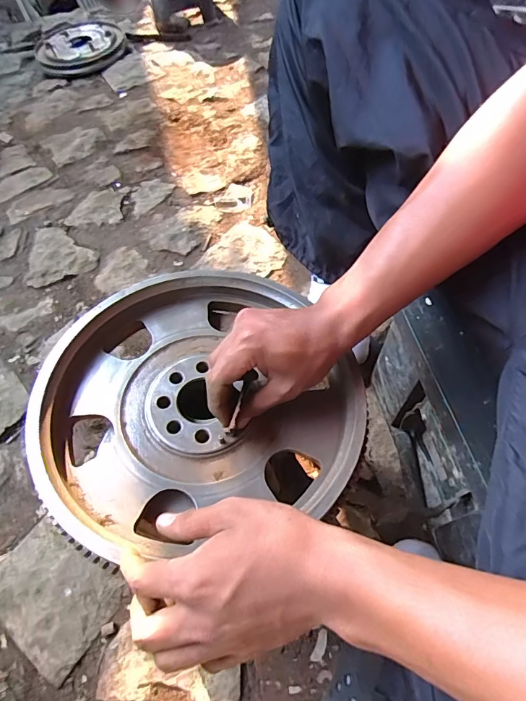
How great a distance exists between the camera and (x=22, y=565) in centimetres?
58.2

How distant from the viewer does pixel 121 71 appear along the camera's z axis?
136.3 centimetres

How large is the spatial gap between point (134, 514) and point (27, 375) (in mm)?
541

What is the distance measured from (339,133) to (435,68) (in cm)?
9.6

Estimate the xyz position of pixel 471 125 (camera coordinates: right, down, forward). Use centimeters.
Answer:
(16.4, -17.7, 32.8)

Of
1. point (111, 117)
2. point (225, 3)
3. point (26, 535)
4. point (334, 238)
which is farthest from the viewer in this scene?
point (225, 3)

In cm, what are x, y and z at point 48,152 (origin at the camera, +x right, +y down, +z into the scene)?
(-59.6, -55.2, 116.3)

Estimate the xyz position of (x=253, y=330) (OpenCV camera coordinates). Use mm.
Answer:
(-8, -16, 346)

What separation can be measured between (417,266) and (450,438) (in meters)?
0.193

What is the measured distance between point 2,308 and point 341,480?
812 millimetres

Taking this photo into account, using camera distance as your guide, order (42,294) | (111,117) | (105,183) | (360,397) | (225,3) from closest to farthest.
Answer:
1. (360,397)
2. (42,294)
3. (105,183)
4. (111,117)
5. (225,3)

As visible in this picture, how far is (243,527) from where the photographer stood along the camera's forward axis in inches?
10.15

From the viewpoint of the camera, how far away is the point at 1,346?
32.02 inches

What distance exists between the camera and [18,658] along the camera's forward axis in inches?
21.07

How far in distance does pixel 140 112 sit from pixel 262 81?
0.387 m

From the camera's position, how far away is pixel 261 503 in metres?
0.275

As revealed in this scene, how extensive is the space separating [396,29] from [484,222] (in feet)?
0.683

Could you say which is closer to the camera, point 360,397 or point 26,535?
point 360,397

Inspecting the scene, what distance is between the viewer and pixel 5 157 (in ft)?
3.730

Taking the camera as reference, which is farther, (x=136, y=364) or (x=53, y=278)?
(x=53, y=278)

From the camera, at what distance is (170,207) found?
3.281 ft

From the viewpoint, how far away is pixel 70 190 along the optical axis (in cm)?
107.2

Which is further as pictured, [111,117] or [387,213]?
[111,117]
